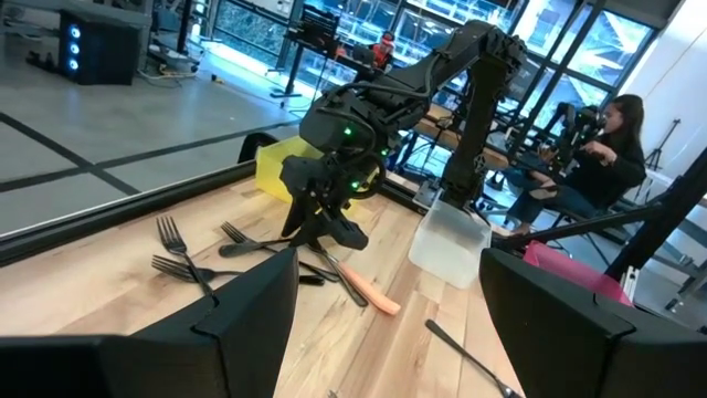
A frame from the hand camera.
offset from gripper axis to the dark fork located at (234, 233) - Left 183 millimeters / down 156 millimeters
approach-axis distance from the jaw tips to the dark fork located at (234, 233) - 358 millimeters
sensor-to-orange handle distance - 478 millimeters
